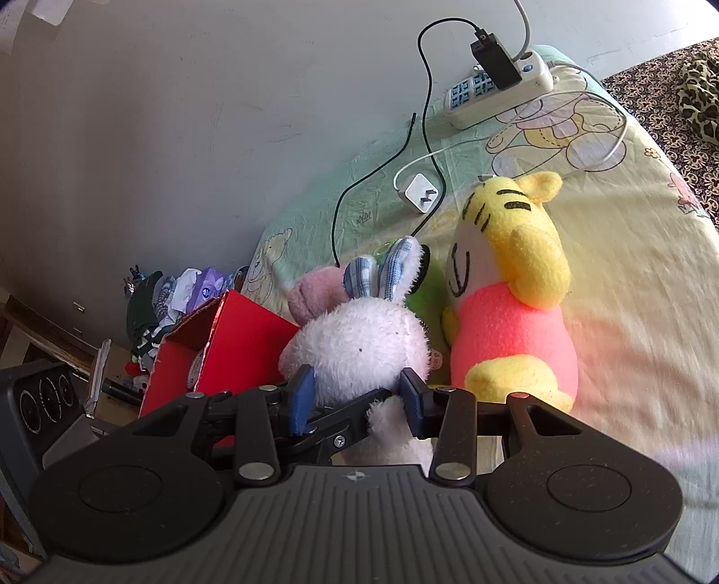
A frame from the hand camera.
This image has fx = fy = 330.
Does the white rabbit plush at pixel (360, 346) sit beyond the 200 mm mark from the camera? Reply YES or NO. NO.
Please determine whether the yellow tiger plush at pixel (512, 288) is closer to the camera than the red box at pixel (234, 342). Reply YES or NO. YES.
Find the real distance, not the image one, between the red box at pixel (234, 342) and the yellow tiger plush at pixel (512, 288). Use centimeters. 29.6 cm.
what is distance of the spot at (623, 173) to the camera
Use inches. 8.4 in.
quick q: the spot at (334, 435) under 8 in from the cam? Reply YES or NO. YES.
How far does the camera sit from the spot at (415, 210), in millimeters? 399 mm.
